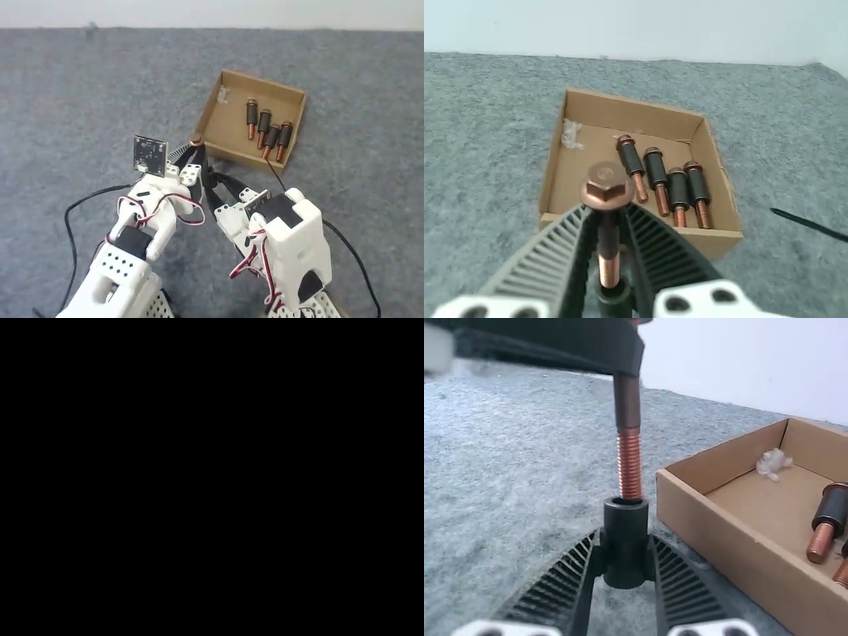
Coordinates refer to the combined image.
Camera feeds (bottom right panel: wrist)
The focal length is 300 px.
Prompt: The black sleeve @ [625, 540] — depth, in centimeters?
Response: 11.0 cm or so.

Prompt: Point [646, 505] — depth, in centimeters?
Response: 11.2 cm or so.

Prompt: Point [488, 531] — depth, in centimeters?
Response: 19.2 cm or so.

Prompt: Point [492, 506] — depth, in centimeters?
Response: 21.5 cm or so.

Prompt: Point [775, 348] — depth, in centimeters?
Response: 37.7 cm or so.

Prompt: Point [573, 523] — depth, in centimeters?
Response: 19.8 cm or so.

